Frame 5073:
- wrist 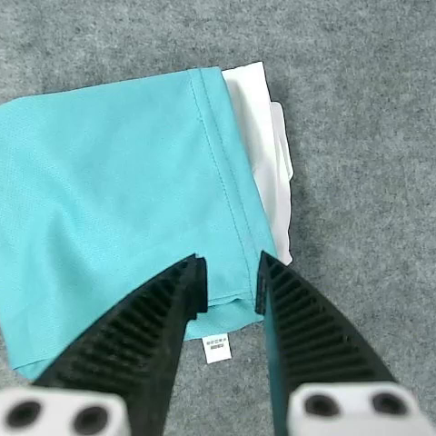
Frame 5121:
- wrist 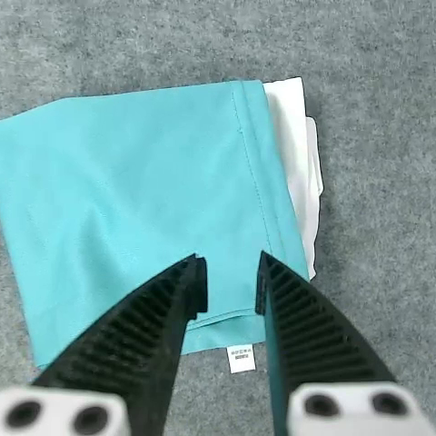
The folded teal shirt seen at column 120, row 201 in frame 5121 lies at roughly 22.4 cm from the camera.
